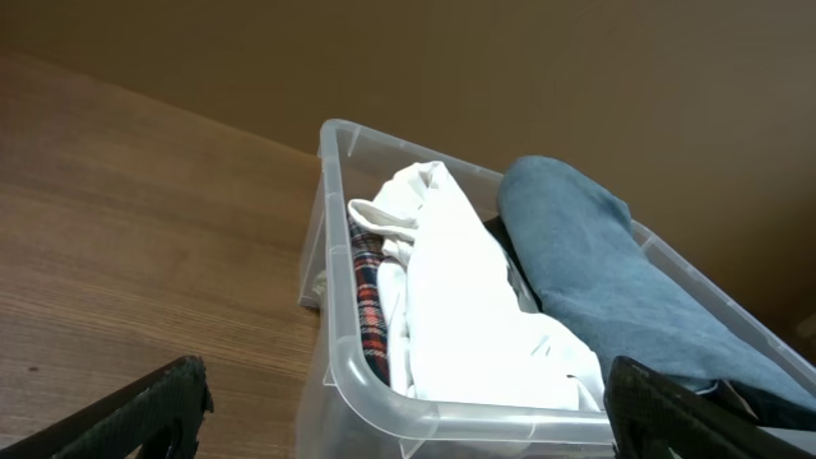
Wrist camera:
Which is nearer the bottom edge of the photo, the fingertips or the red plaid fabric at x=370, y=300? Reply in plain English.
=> The fingertips are closer to the bottom edge than the red plaid fabric at x=370, y=300.
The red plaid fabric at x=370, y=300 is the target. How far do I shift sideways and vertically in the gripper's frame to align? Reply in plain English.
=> You'd move 2.2 cm to the left and 6.6 cm down.
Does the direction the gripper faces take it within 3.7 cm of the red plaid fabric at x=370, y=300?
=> no
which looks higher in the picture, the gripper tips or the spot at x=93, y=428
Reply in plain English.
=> In the picture, the gripper tips appear higher than the spot at x=93, y=428.
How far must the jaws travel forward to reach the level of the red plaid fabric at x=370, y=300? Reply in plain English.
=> Approx. 12.2 cm.
